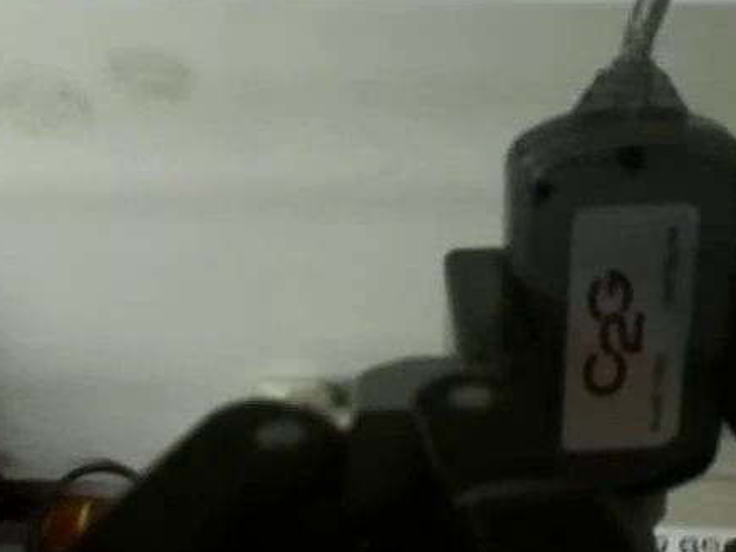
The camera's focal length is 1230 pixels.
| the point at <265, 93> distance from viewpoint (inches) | 10.7 |
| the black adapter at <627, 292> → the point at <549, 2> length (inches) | 4.4 |
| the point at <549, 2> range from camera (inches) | 9.8 |
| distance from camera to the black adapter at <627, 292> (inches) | 6.0 |
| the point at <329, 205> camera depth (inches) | 12.0 |
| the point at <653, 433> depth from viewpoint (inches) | 6.3 |
